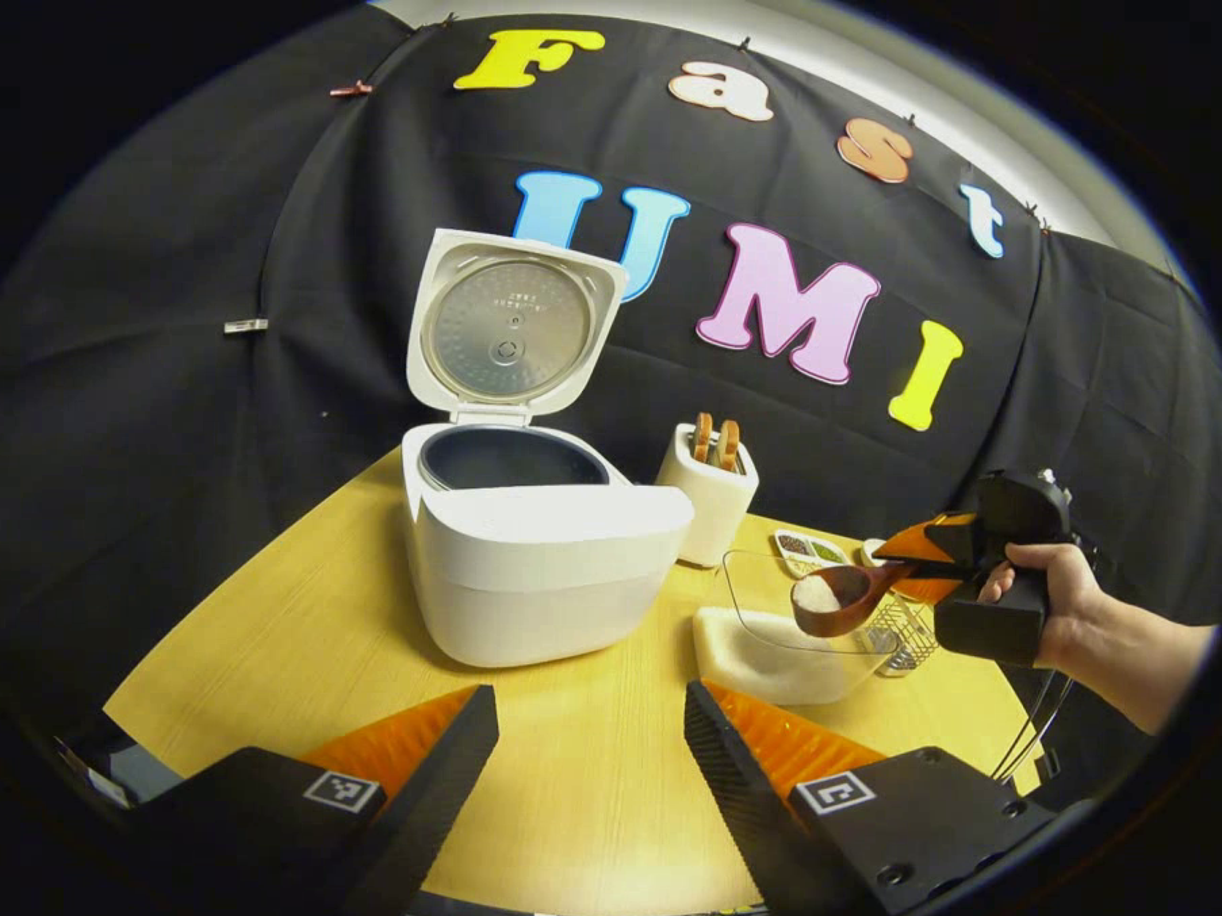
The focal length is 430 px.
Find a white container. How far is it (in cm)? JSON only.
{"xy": [719, 489], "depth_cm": 54.1}
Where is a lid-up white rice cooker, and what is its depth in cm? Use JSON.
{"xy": [544, 543], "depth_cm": 28.5}
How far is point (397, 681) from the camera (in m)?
0.318
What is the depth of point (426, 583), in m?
0.314
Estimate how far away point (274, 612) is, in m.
0.334
